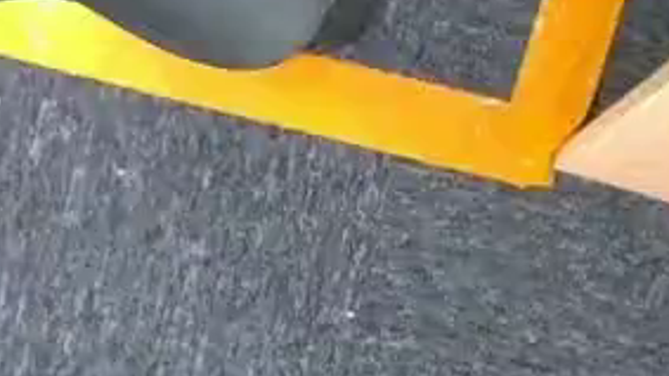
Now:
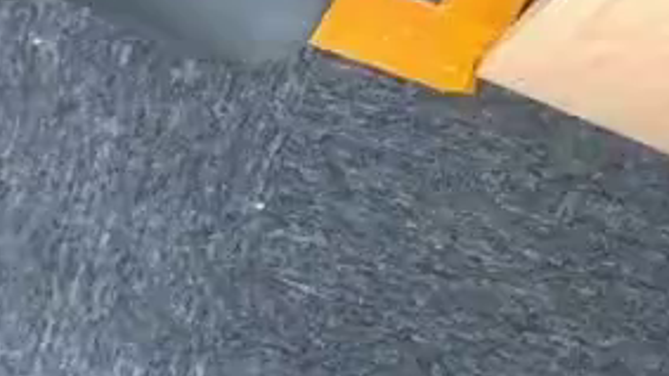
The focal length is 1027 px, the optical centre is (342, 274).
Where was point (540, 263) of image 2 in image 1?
[635, 348]
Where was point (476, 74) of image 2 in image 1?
[553, 167]
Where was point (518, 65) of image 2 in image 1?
[605, 158]
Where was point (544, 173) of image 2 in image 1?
[631, 258]
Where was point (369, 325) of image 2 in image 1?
out of view
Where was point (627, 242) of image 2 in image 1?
out of view
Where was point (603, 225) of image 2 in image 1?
out of view
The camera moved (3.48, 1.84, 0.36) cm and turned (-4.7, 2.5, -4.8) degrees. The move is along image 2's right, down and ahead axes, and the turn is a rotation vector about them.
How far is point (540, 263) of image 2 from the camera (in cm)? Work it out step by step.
Match in image 1: (635, 348)
Lens distortion: small
Corrected for the turn = (635, 348) rotated by (4.7, -2.5, 4.8) degrees = (583, 285)
Disparity in x = 583 - 540 = 43 px
Pixels from centre = 583 - 342 = 241 px
Depth = (focal length × move right - pixels from centre × move ahead) / disparity = (1027 × 3.48 - 241 × 0.36) / 43 = (3573.96 - 86.76) / 43 = 3487.2 / 43 = 81.1 cm
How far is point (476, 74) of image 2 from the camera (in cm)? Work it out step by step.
Match in image 1: (553, 167)
Lens distortion: small
Corrected for the turn = (553, 167) rotated by (4.7, -2.5, 4.8) degrees = (521, 99)
Disparity in x = 521 - 476 = 45 px
Pixels from centre = 521 - 342 = 179 px
Depth = (focal length × move right - pixels from centre × move ahead) / disparity = (1027 × 3.48 - 179 × 0.36) / 45 = (3573.96 - 64.44) / 45 = 3509.52 / 45 = 78.0 cm
